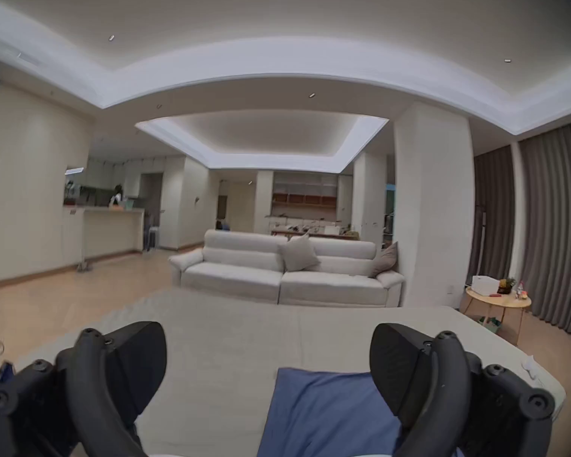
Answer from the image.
**Question:** If you stretched a string from the spot at pixel (287, 268) straight to the spot at pixel (357, 108), how long would it be, in m? Just the number.
**Answer:** 2.15

**Question:** If you stretched a string from the spot at pixel (451, 196) straight to the spot at pixel (307, 386), how long would it be, in m? Just the number.
**Answer:** 2.29

**Question:** If you stretched a string from the spot at pixel (194, 194) straight to the spot at pixel (261, 74), how long would it be, in m? Just the number.
**Answer:** 4.39

**Question:** What distance is the spot at pixel (363, 295) from the camera at, in m? Just the number.
**Answer:** 2.09

